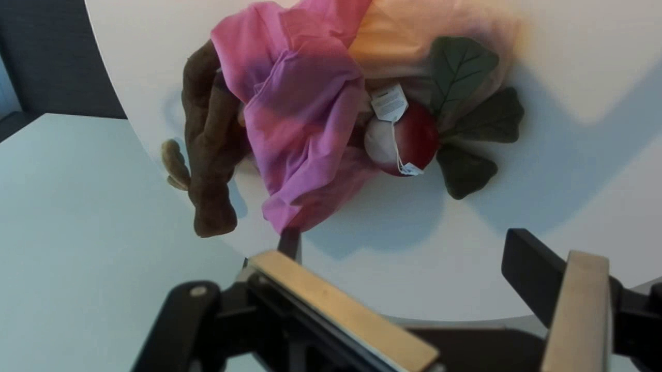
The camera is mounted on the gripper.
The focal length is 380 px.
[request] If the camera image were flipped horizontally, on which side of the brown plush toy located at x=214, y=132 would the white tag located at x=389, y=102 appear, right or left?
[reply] Left
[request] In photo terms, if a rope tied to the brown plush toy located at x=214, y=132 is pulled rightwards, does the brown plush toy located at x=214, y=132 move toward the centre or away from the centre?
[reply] Toward the centre
